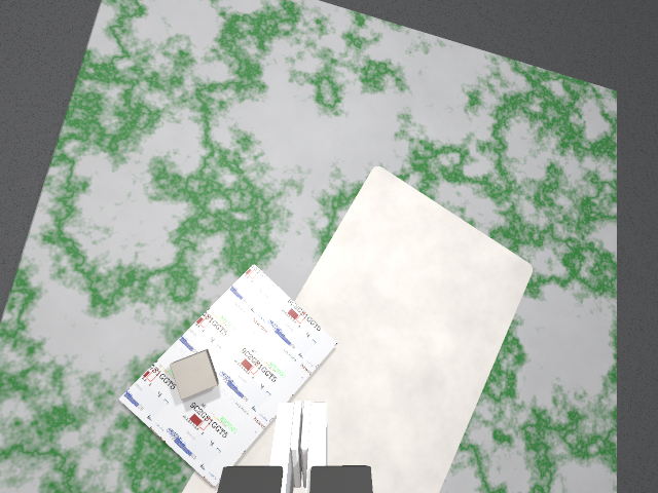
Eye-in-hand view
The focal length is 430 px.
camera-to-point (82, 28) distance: 1.354 m
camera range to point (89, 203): 0.419 m
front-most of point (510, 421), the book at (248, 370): The book at (248, 370)
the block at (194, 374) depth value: 0.368 m
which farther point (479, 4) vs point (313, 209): Point (479, 4)
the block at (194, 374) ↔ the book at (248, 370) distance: 0.056 m
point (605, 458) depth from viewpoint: 0.491 m
